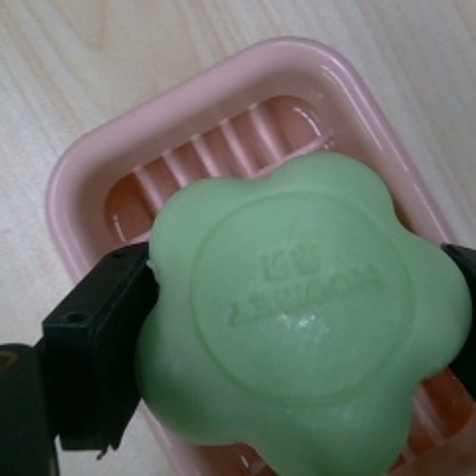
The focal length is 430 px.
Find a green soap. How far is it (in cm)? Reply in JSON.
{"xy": [308, 320], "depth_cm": 6.8}
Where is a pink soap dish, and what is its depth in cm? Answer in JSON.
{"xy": [278, 104], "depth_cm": 11.5}
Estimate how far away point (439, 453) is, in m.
0.110
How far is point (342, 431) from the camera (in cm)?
6.6
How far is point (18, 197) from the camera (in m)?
0.136
